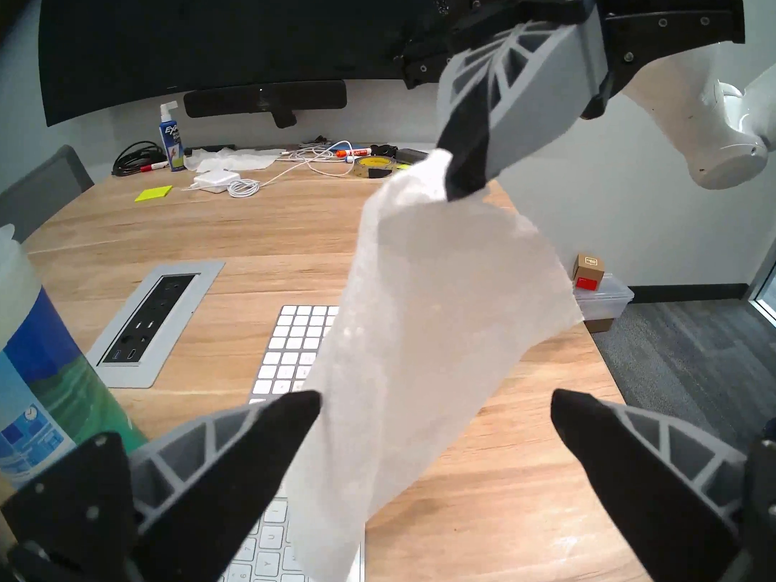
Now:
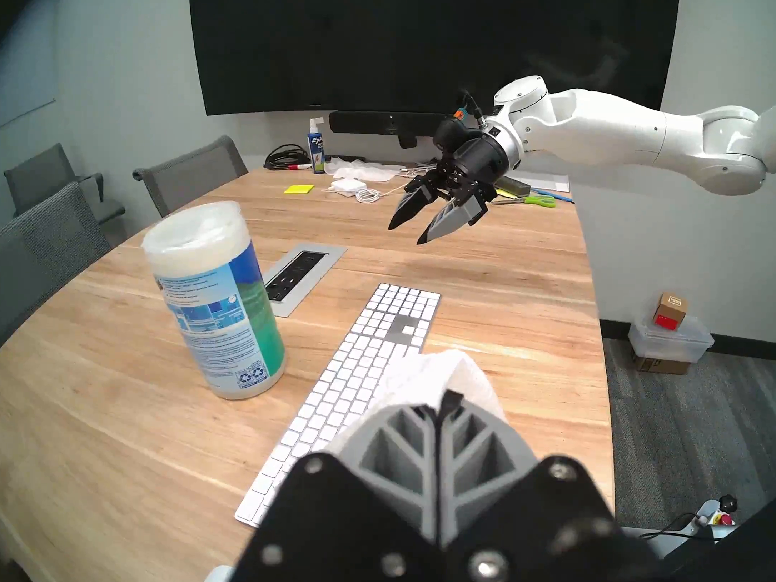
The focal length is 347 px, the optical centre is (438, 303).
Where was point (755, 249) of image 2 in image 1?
[661, 200]
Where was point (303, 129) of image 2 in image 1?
[155, 120]
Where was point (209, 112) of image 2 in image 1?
[49, 122]
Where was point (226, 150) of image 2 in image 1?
[67, 162]
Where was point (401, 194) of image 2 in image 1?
[286, 181]
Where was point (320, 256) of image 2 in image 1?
[188, 279]
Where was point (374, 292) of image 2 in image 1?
[277, 320]
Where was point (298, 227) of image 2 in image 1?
[156, 242]
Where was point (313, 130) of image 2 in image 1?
[166, 118]
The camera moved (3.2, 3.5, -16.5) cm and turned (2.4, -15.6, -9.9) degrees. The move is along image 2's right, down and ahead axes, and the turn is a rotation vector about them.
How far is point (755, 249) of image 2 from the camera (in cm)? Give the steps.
In image 1: (661, 200)
Lens distortion: too large to triangulate
Depth ≈ 125.8 cm
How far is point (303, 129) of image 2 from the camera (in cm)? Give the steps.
In image 1: (155, 120)
Lens distortion: too large to triangulate
Depth ≈ 135.7 cm
